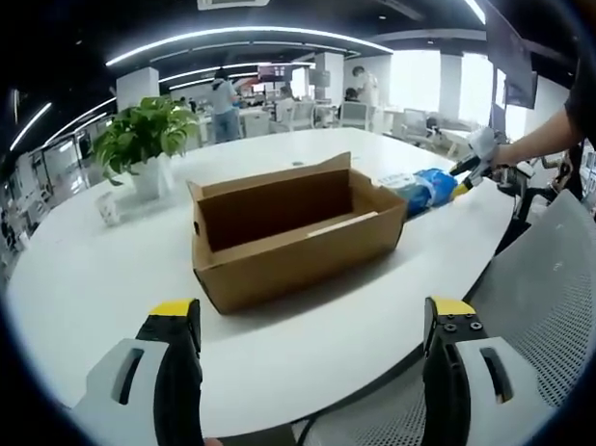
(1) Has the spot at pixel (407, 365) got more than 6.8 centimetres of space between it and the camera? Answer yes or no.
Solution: yes
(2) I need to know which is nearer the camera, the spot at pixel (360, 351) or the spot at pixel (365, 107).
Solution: spot at pixel (360, 351)
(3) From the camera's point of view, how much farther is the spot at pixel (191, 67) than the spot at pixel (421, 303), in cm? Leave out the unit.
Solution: 386.0
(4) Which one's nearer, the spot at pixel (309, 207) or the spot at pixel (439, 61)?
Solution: spot at pixel (309, 207)
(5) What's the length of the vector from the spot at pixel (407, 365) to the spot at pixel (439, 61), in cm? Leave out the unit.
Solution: 598.5
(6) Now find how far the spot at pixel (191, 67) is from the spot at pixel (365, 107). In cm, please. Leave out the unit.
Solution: 524.1
